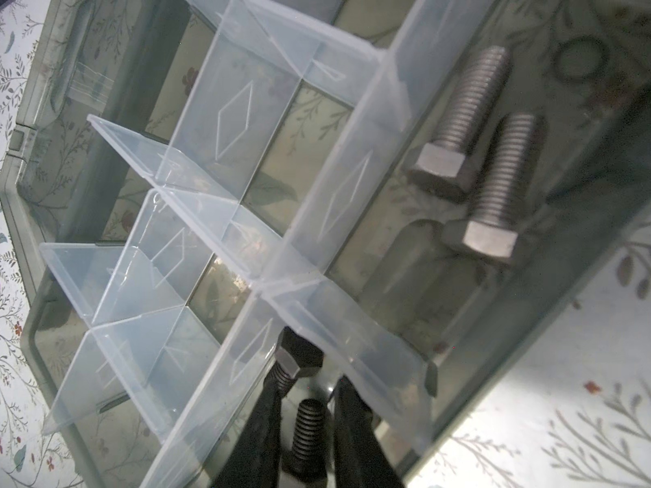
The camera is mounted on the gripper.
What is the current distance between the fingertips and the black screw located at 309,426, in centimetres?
roughly 4.4 cm
